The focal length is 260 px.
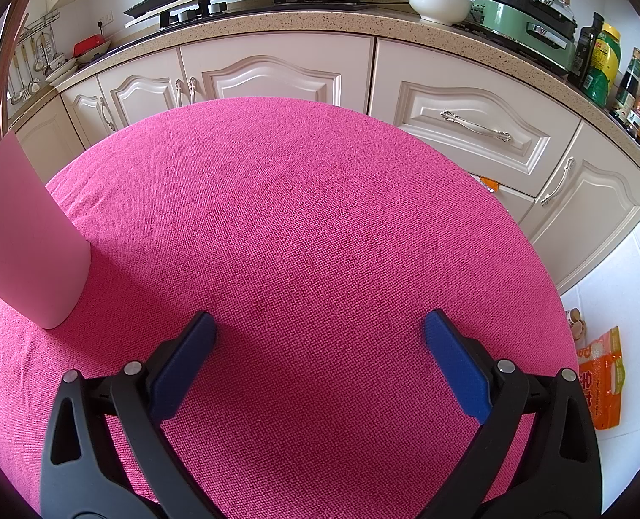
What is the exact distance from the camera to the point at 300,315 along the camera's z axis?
11.6 cm

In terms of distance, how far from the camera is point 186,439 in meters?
0.082

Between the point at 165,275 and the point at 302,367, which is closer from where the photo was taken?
the point at 302,367

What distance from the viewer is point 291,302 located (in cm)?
11.9

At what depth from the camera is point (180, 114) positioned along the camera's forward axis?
0.743 ft

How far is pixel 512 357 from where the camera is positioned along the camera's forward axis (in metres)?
0.101

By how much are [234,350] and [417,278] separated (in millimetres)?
95

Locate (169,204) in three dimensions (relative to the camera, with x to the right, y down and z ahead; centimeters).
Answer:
(-10.1, -3.5, 15.1)

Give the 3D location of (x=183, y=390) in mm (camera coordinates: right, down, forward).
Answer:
(-49, 49, 76)

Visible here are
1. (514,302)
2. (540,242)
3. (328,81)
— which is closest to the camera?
(514,302)

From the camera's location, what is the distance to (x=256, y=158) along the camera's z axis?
17.4 centimetres

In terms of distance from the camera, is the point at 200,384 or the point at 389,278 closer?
the point at 200,384

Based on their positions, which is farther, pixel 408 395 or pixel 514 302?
pixel 514 302

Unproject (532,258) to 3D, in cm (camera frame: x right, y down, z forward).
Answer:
(14.3, 0.2, 13.1)

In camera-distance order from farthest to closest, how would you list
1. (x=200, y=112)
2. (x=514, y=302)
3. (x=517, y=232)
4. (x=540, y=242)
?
(x=540, y=242) > (x=200, y=112) > (x=517, y=232) > (x=514, y=302)

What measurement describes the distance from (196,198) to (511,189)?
1.839ft

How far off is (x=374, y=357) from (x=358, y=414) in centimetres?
2.6

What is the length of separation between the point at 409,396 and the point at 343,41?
0.445 m

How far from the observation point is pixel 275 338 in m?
0.110

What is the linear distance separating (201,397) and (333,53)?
18.07 inches

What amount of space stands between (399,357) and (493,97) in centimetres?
43.3

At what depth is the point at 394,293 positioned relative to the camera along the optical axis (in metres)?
0.121

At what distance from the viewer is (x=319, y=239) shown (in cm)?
13.7
